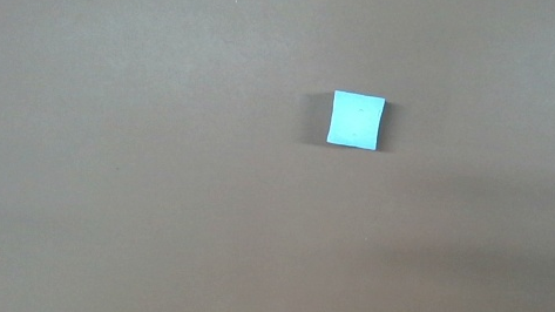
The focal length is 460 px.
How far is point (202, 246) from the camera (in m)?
0.648
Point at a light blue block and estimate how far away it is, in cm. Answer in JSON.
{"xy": [356, 114], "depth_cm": 53.9}
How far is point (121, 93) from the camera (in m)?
0.597
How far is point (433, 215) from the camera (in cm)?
62.6
